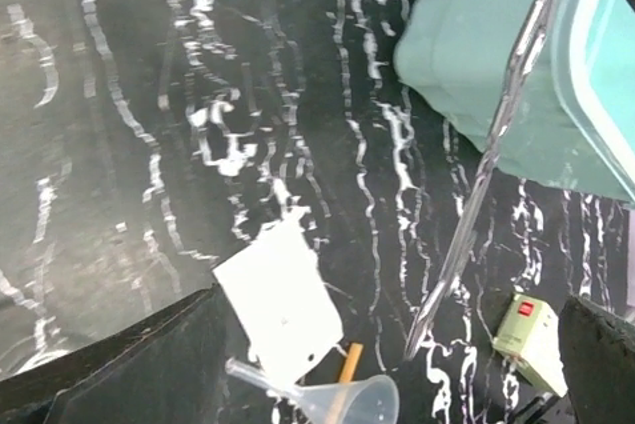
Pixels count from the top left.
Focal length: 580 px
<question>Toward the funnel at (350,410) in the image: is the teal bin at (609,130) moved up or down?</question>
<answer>Down.</answer>
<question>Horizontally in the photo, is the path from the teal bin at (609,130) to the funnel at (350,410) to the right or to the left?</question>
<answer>Left.</answer>
